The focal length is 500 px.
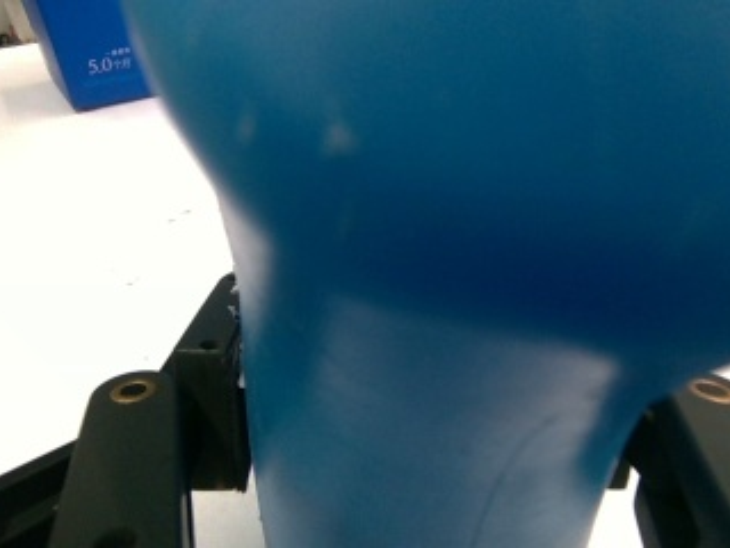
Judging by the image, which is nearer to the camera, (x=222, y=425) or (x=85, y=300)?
(x=222, y=425)

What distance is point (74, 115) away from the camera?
375 mm

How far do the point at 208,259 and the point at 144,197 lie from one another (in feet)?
0.252

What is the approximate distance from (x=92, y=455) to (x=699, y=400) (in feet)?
0.267

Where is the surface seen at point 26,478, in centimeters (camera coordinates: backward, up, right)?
(-6.3, -2.7, -4.5)

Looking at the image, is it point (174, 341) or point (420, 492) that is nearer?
point (420, 492)

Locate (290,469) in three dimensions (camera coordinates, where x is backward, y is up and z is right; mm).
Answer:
(-72, -29, -11)

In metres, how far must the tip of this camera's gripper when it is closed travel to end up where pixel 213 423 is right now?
0.047

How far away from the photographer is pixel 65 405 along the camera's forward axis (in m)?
0.176

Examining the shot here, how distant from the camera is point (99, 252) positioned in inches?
9.60

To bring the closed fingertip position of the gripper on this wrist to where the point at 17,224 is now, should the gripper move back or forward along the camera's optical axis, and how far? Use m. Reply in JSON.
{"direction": "forward", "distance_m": 0.147}

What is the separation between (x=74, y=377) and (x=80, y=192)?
0.147m

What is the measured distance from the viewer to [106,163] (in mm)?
316

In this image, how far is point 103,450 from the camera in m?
0.059

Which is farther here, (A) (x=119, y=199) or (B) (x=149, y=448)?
(A) (x=119, y=199)

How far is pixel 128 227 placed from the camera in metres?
0.262

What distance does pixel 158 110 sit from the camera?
0.383m

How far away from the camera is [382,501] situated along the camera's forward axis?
0.224 feet

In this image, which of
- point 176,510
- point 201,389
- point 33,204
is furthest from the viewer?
point 33,204

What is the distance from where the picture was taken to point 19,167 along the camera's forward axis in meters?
0.308

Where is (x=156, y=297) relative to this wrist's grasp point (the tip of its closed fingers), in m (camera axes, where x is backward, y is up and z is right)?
(-0.108, -0.005, -0.098)

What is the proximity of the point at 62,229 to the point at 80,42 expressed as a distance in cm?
18.0

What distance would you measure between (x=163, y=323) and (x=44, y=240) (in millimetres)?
99

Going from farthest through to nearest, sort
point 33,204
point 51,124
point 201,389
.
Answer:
point 51,124 → point 33,204 → point 201,389

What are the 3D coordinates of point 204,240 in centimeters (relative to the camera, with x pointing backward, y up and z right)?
(-25.4, 1.7, -8.4)

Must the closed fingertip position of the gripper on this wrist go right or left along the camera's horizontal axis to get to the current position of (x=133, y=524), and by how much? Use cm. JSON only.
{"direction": "left", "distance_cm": 2.7}

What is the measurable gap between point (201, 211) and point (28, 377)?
12.5cm
